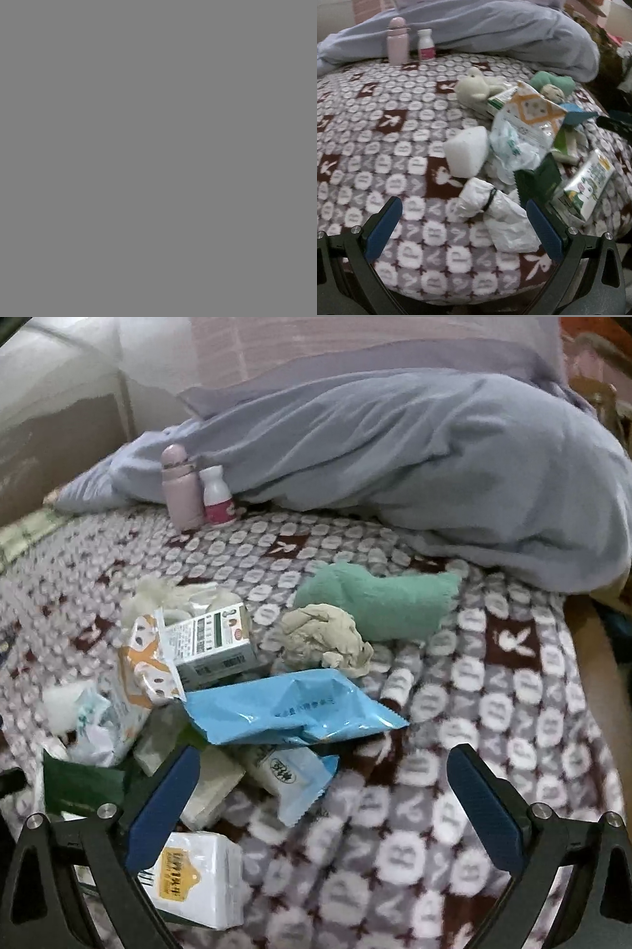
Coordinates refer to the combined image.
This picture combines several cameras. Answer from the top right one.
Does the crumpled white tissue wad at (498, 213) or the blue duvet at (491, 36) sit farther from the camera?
blue duvet
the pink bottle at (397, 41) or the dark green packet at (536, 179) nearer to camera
dark green packet
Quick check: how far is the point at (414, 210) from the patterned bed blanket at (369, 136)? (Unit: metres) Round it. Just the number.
0.15
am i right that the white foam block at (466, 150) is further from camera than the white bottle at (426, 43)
no
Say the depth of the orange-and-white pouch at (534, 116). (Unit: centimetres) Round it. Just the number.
18
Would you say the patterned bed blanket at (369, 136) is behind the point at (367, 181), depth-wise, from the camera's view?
yes
